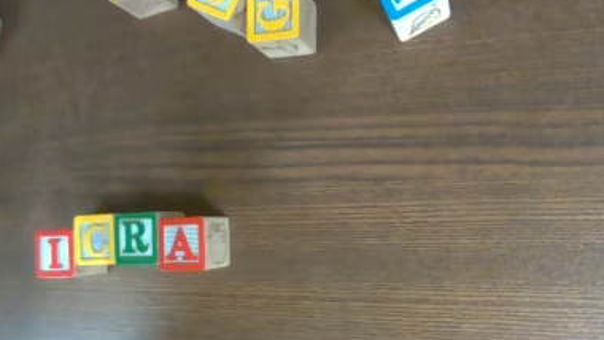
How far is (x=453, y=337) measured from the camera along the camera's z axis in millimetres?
268

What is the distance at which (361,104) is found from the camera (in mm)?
297

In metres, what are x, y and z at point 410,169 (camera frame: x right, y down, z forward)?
(0.060, 0.000, 0.284)

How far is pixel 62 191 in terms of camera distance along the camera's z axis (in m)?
0.360

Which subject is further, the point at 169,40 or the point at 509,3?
the point at 169,40

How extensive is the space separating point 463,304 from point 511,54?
135mm

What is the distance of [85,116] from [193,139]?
8.6 cm

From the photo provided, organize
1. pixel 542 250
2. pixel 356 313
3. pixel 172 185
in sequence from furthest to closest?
1. pixel 172 185
2. pixel 356 313
3. pixel 542 250

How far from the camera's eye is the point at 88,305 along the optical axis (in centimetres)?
34.6

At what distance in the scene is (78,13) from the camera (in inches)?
14.51

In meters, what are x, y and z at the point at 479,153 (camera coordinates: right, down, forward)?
(0.095, -0.009, 0.273)

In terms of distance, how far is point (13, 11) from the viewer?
1.273 feet

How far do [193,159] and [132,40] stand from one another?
9.3 cm

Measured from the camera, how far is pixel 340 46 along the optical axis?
304 millimetres

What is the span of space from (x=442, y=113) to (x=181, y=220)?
6.16 inches

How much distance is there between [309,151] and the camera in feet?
0.998

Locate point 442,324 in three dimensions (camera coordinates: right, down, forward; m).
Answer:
(0.076, 0.084, 0.271)

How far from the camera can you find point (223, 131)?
12.75 inches

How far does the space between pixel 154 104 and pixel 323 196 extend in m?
0.129

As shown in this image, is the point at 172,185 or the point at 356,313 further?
the point at 172,185

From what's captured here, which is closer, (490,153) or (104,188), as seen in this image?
(490,153)

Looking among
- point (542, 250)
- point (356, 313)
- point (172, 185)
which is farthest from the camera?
point (172, 185)

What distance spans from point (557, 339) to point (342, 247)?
12.2cm
